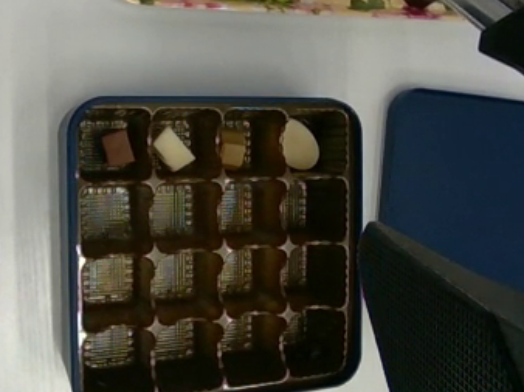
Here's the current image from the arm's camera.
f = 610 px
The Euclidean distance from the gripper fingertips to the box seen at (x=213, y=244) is 24 cm.
